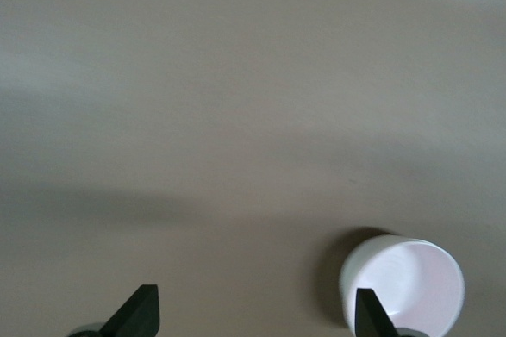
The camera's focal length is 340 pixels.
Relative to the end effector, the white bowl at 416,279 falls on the right.
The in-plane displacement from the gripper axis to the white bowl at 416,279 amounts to 157 millimeters right and 60 millimeters down.
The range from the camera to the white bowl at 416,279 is 353 millimeters.
